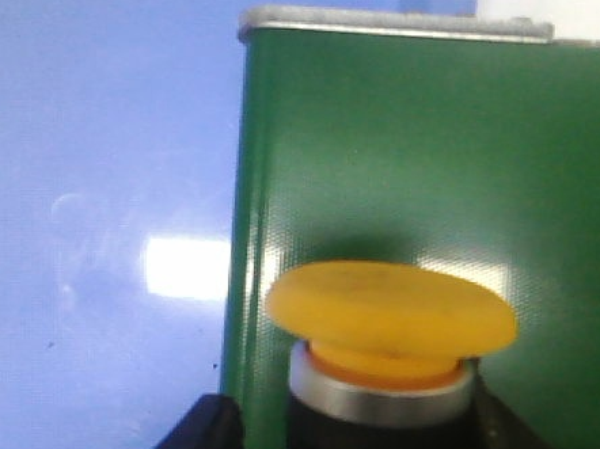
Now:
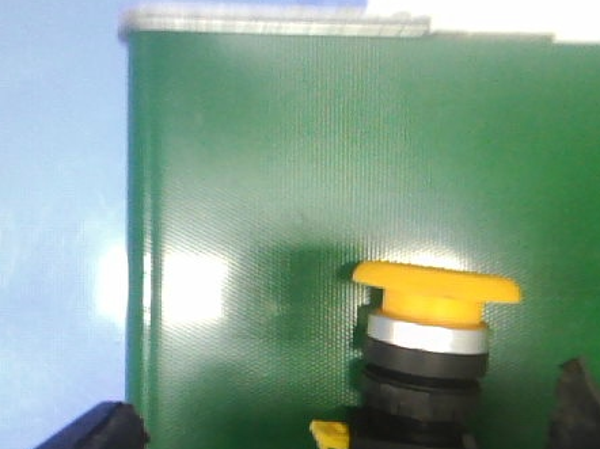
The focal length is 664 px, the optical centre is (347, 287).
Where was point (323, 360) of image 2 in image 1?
hidden
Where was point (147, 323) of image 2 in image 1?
[246, 312]
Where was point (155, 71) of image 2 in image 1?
[272, 65]
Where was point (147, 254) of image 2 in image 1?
[251, 245]
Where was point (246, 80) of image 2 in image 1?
[360, 79]
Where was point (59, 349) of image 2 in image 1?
[143, 332]
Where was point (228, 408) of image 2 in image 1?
hidden
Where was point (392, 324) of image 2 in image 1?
moved
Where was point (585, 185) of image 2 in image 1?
out of view
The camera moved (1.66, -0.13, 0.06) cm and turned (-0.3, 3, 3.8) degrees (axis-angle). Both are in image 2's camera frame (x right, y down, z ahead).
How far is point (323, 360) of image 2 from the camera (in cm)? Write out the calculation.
Match in image 1: hidden, so can't triangulate
Depth ≈ 17.3 cm
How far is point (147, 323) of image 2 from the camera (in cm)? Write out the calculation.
Match in image 1: (246, 312)
Lens distortion: small
Without the rotation = (246, 312) rotated by (0.3, -3, -3.8) degrees = (212, 317)
Shift in x = 212 − 147 = 65 px
Pixels from centre = 212 − 347 = -135 px
Depth = (focal length × move right − pixels from centre × move ahead) ÷ shift = (664 × 1.66 − (-135) × 0.06) ÷ 65 = (1102.24 − (-8.1)) ÷ 65 = 1110.34 ÷ 65 = 17.1 cm
